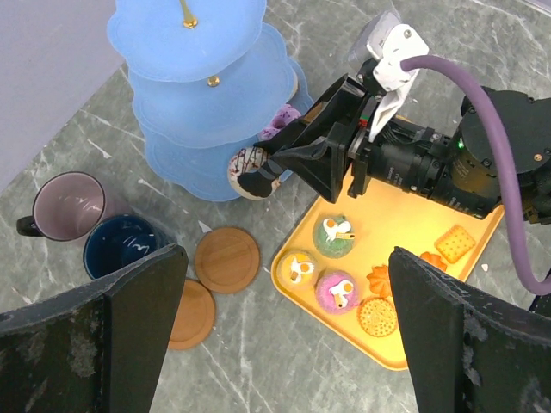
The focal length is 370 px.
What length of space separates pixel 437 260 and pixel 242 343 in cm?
28.0

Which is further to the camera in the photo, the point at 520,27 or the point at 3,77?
the point at 520,27

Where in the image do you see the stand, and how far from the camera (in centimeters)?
[181, 172], 54.2 centimeters

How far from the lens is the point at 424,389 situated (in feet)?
0.34

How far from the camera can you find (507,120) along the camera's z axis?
0.22 meters

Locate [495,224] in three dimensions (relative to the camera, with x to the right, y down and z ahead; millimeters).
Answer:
(302, 24, 488)

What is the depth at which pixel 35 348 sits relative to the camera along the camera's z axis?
6.9 centimetres

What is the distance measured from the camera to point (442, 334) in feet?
0.29

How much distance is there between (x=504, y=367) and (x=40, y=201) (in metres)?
0.53

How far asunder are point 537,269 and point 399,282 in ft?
1.52

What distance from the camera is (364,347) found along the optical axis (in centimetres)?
46.4

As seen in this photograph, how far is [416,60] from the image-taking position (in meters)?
0.23

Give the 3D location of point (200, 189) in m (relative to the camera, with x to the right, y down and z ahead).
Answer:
(-0.105, -0.023, 0.532)

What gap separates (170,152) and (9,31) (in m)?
0.23

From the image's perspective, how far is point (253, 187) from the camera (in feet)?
1.51

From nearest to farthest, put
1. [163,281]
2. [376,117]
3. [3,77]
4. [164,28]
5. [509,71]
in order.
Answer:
[163,281]
[376,117]
[164,28]
[3,77]
[509,71]

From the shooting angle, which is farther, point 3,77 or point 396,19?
point 3,77

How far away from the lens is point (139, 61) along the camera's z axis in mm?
367
